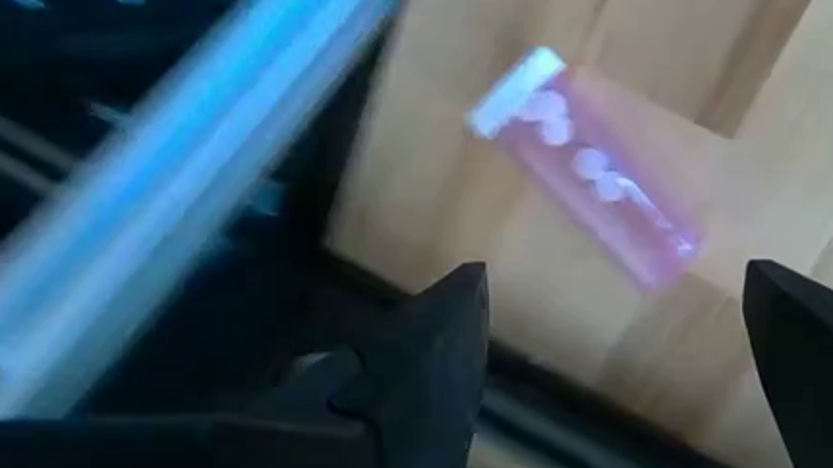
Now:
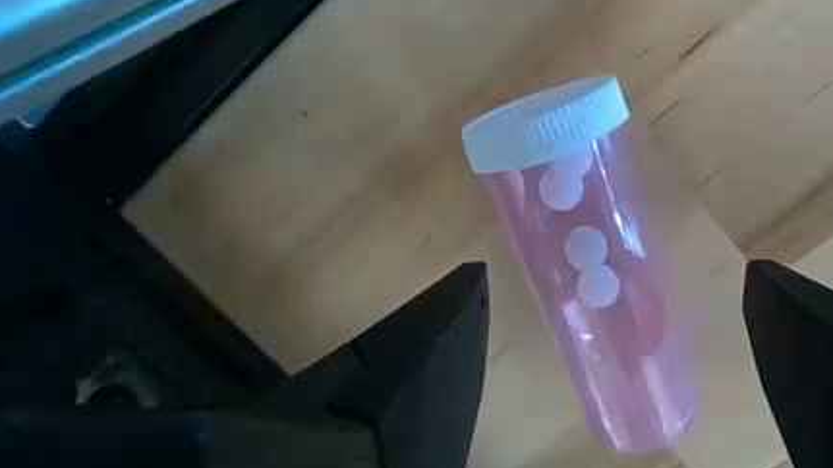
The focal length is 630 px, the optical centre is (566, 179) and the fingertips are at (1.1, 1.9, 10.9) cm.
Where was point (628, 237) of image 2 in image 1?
[615, 146]
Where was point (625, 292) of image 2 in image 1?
[625, 185]
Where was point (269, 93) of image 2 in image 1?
[383, 143]
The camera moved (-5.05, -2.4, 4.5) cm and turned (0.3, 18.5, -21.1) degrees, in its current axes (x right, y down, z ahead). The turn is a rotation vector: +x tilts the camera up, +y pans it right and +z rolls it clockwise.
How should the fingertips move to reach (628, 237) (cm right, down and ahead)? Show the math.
Same point in image 1: (615, 146)
Lens distortion: small
Without the rotation = (615, 146) rotated by (-0.3, -18.5, 21.1) degrees = (421, 131)
Disparity in x = 421 - 628 = -207 px
Pixels from centre = 421 - 566 = -145 px
Depth = (focal length * move right - pixels from centre * move ahead) / disparity = (630 * (-5.05) - (-145) * 4.5) / (-207) = (-3181.5 - (-652.5)) / (-207) = -2529 / (-207) = 12.2 cm
Right of the camera = (x - centre x) * depth / focal length = (628 - 566) * 12.2 / 630 = 1.2 cm
Down from the camera = (y - centre y) * depth / focal length = (237 - 179) * 12.2 / 630 = 1.1 cm
Offset = (right, down, depth) - fingertips = (1.2, 1.1, 12.2) - (1.1, 1.9, 10.9) = (0.1, -0.8, 1.3) cm
Between the fingers? maybe
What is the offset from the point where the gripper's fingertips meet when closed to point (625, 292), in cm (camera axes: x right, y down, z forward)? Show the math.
Same point in image 1: (625, 185)
Lens distortion: small
Without the rotation = (625, 185) rotated by (-0.3, -18.5, 21.1) degrees = (417, 172)
Disparity in x = 417 - 625 = -208 px
Pixels from centre = 417 - 566 = -149 px
Depth = (focal length * move right - pixels from centre * move ahead) / disparity = (630 * (-5.05) - (-149) * 4.5) / (-208) = (-3181.5 - (-670.5)) / (-208) = -2511 / (-208) = 12.1 cm
Right of the camera = (x - centre x) * depth / focal length = (625 - 566) * 12.1 / 630 = 1.1 cm
Down from the camera = (y - centre y) * depth / focal length = (292 - 179) * 12.1 / 630 = 2.2 cm
Offset = (right, down, depth) - fingertips = (1.1, 2.2, 12.1) - (1.1, 1.9, 10.9) = (0.0, 0.3, 1.2) cm
Between the fingers? maybe
